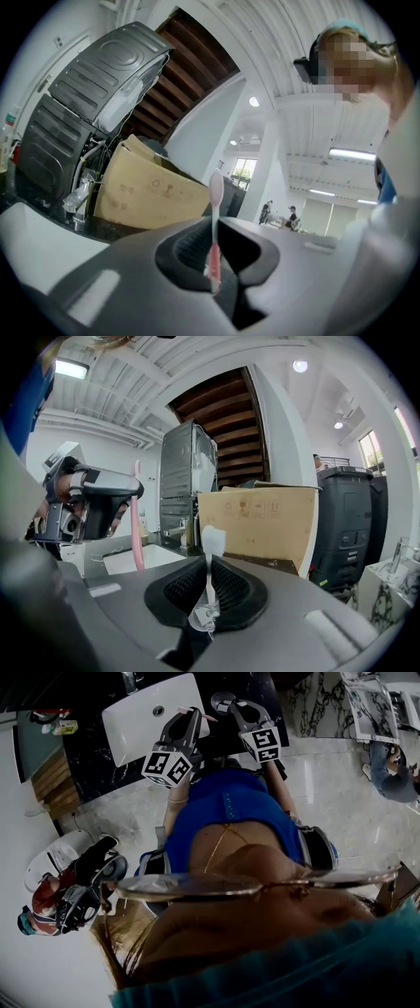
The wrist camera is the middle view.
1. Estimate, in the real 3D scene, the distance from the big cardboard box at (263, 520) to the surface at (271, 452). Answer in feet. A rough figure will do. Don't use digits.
Six feet
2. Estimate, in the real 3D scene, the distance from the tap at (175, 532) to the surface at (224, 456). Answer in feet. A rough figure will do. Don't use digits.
Seven feet
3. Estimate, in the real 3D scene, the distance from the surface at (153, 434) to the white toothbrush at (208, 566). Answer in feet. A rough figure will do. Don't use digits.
Nine feet
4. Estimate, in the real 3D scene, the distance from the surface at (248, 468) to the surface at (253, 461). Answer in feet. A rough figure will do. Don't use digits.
One foot
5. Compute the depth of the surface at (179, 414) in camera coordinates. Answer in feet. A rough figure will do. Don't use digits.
Five feet
